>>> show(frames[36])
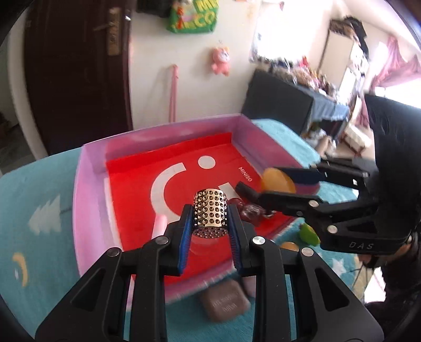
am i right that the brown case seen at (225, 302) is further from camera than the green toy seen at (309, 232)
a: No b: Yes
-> a
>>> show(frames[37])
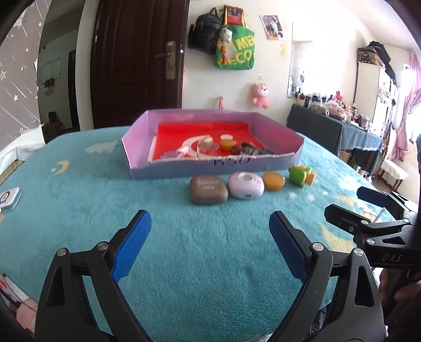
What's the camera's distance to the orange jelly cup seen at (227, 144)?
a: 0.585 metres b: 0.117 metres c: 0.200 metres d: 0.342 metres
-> d
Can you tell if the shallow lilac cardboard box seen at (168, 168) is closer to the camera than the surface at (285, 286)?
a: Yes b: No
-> b
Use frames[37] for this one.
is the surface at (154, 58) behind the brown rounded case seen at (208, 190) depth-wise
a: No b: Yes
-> b
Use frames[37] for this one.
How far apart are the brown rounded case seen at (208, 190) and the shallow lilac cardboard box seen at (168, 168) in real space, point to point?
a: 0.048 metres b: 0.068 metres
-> b
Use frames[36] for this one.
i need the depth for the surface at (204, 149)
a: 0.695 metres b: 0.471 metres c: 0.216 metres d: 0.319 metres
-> d
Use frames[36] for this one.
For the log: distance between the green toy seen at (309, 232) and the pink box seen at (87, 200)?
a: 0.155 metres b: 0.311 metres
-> b
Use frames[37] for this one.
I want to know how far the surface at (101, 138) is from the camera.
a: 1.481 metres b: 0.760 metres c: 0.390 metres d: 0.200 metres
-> c
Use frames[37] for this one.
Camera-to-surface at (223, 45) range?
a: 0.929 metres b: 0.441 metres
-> a
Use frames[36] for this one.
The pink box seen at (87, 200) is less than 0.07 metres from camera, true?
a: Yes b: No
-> b
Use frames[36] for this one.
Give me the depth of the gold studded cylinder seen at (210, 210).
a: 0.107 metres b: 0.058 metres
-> a
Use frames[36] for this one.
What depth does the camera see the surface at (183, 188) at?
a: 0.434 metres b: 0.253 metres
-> b
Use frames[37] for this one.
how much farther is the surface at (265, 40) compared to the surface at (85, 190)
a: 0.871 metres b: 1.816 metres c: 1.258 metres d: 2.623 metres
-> a
